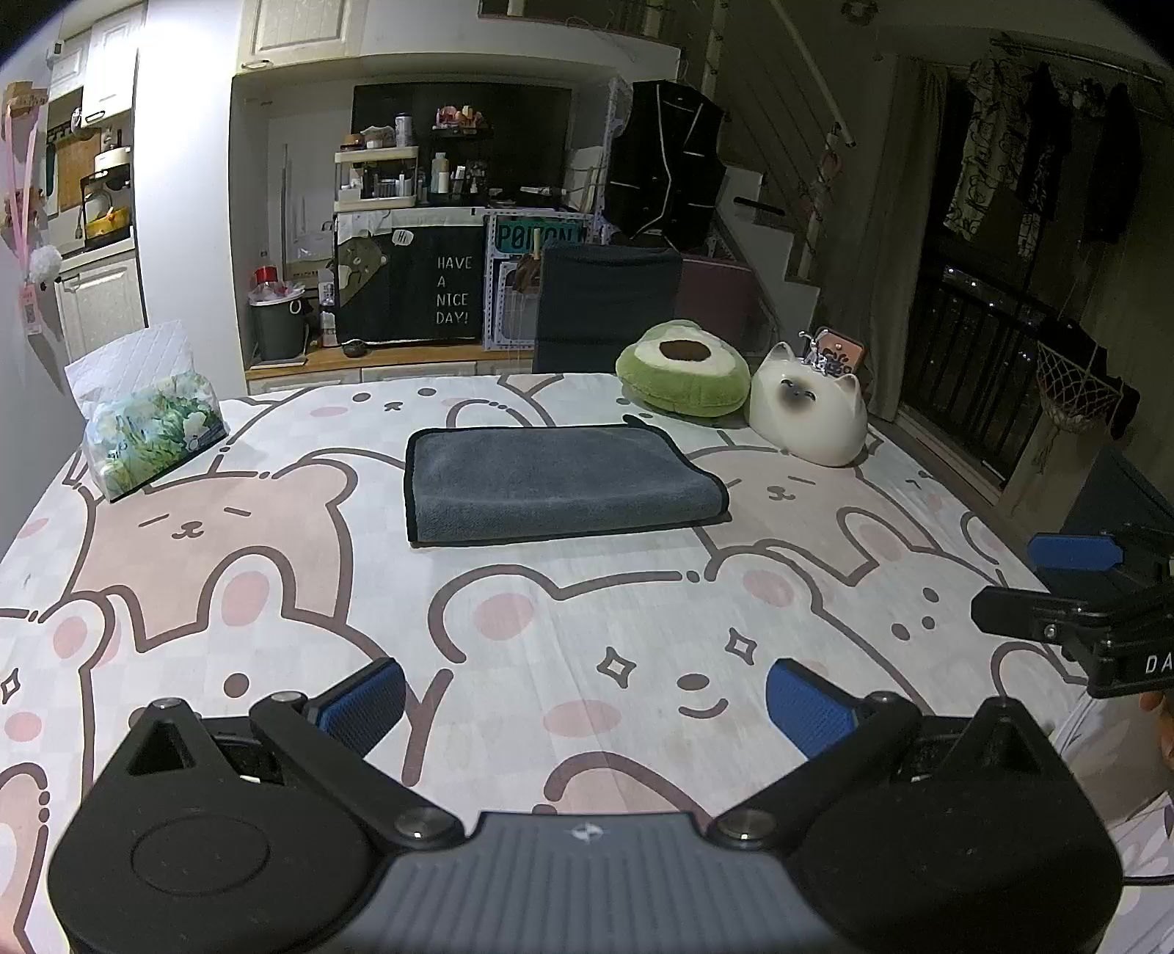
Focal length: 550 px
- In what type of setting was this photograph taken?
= Inside a home
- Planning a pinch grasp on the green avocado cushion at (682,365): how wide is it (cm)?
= 17.3
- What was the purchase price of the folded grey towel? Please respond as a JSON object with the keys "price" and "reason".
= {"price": null, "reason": "The price of the towel cannot be determined from the photograph."}
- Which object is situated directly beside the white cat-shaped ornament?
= The green avocado-shaped cushion
